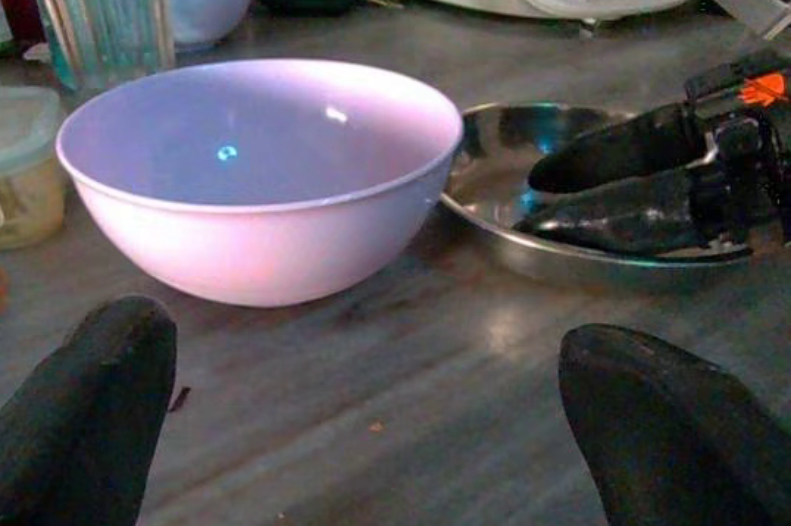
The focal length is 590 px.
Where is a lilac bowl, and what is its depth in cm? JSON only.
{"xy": [255, 168], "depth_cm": 27.0}
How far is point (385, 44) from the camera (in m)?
0.537
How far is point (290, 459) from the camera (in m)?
0.173
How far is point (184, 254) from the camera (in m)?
0.178
